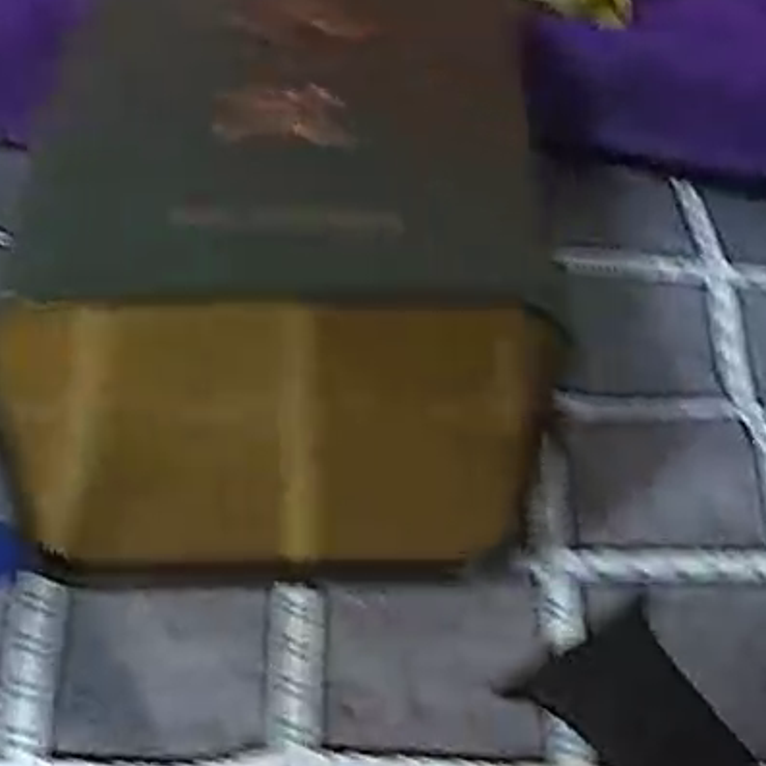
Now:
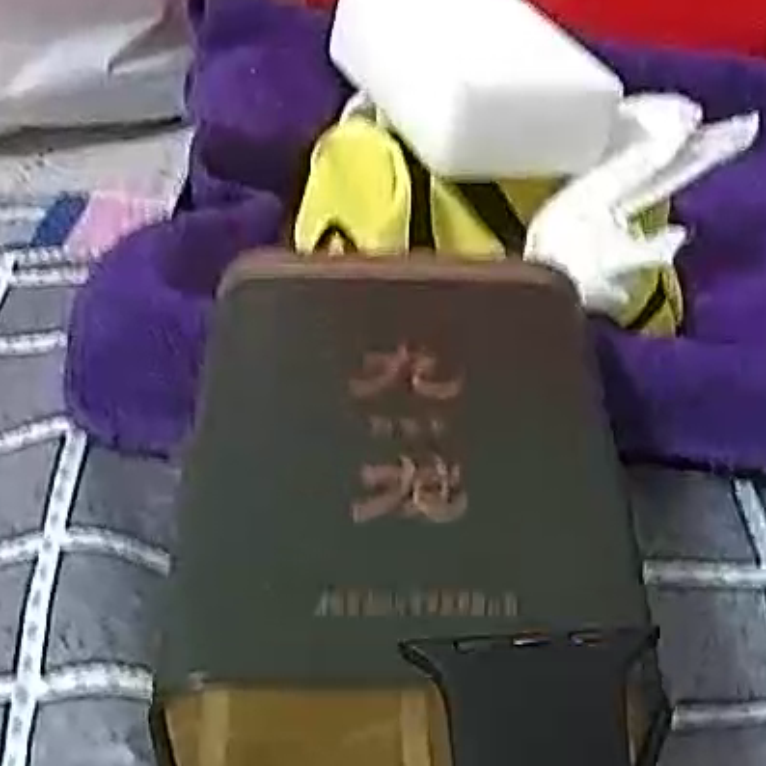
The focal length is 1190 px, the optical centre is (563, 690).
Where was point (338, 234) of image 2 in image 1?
out of view
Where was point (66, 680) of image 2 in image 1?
out of view
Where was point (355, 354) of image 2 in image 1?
out of view
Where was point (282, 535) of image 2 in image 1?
[134, 159]
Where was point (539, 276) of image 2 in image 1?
out of view
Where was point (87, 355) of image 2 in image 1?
out of view
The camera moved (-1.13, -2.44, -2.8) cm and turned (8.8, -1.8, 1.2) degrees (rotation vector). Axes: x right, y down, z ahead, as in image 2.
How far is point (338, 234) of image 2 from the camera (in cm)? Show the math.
Match in image 1: out of view, so can't triangulate
Estimated depth ≈ 28.1 cm
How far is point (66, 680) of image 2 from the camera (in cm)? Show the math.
Match in image 1: out of view, so can't triangulate
Estimated depth ≈ 23.0 cm
